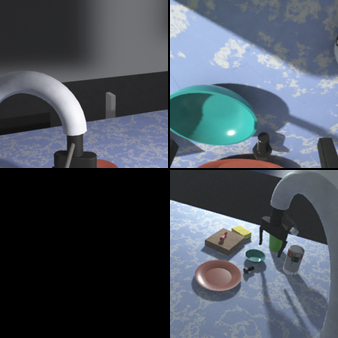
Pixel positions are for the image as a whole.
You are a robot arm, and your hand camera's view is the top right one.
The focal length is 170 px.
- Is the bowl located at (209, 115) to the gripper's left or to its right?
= left
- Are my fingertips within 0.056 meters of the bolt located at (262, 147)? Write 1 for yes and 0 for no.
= 0
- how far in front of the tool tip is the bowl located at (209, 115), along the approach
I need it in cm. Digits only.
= 6.2
